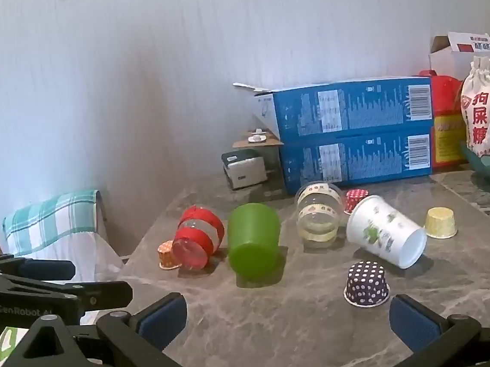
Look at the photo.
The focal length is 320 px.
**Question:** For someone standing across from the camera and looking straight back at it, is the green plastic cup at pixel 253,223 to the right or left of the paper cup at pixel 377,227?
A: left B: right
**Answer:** B

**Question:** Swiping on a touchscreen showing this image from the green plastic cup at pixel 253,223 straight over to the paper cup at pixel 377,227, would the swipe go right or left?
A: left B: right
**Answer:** B

